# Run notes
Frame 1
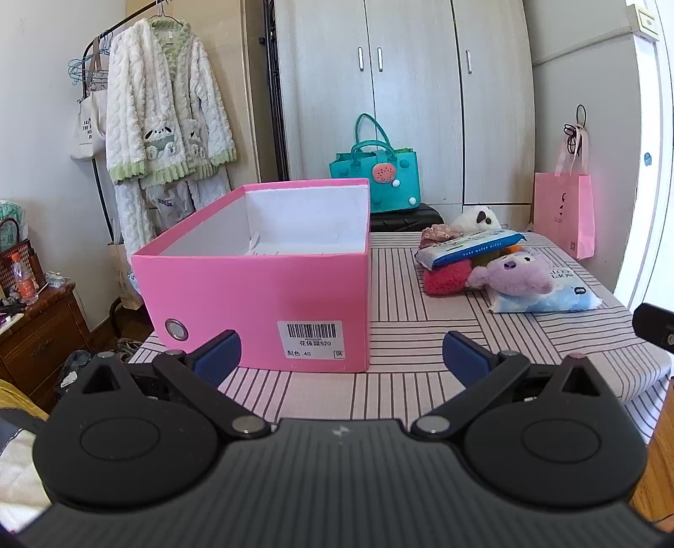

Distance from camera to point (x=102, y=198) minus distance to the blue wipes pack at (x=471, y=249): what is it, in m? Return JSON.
{"result_m": 0.878}
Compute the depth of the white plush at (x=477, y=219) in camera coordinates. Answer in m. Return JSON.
{"result_m": 0.416}
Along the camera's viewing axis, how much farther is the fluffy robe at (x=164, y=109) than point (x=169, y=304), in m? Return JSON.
{"result_m": 0.624}
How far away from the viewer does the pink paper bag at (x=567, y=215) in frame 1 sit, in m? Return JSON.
{"result_m": 0.821}
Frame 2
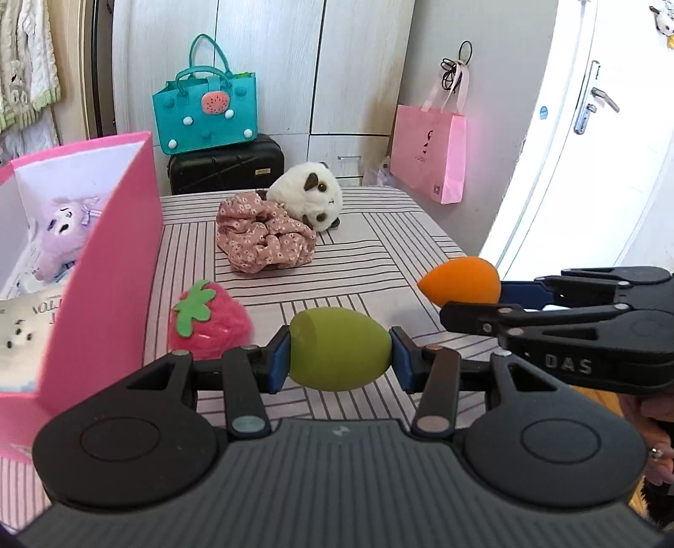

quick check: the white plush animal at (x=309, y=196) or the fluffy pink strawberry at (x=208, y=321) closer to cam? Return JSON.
{"result": "fluffy pink strawberry"}
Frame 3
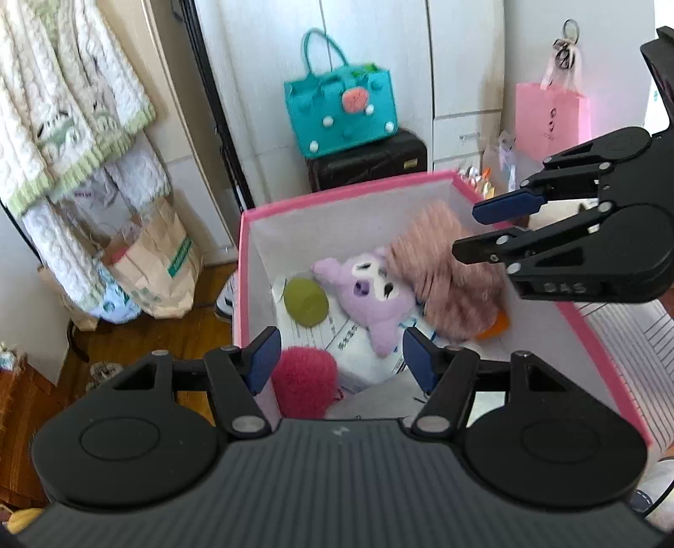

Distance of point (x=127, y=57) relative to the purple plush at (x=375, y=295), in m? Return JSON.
{"result_m": 1.073}
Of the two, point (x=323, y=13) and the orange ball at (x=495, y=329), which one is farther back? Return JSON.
{"result": "point (x=323, y=13)"}
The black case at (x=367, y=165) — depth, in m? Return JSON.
{"result_m": 0.857}
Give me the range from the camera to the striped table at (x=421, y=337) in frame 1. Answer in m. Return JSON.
{"result_m": 0.293}
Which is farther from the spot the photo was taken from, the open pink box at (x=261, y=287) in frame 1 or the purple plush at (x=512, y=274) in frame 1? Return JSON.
{"result": "purple plush"}
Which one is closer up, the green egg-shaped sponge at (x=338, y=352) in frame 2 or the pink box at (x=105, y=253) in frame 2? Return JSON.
{"result": "green egg-shaped sponge"}
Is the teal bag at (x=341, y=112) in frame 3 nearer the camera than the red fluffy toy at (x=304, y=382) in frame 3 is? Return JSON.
{"result": false}
